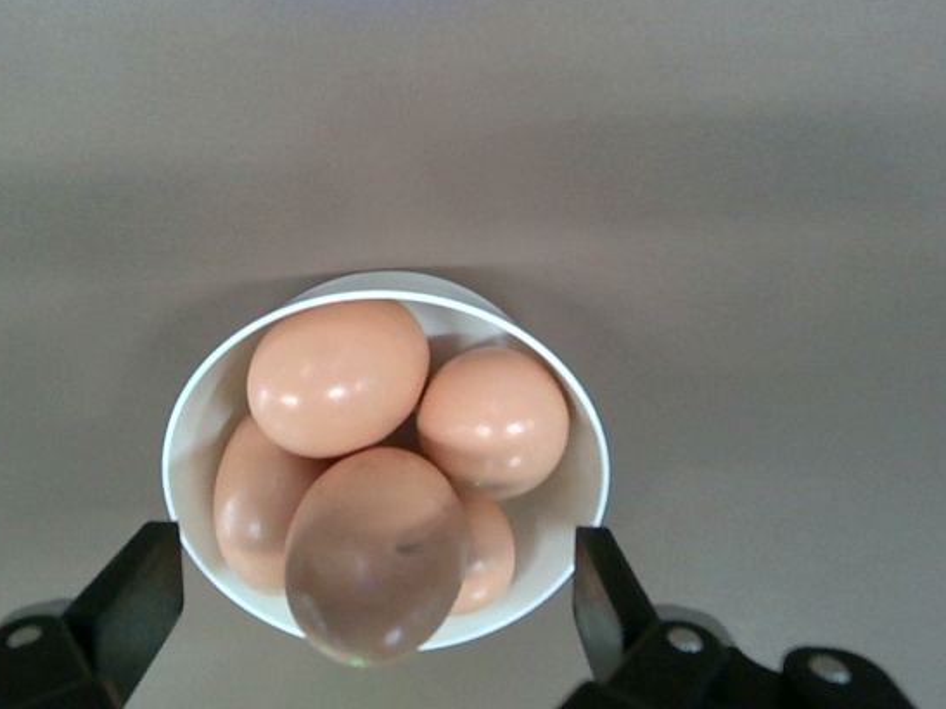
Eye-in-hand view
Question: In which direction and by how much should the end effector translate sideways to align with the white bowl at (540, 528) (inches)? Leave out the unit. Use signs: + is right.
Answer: 1.8

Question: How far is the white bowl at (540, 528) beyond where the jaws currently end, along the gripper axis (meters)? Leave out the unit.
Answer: 0.039

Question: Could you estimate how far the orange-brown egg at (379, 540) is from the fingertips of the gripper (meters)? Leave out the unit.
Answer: 0.016

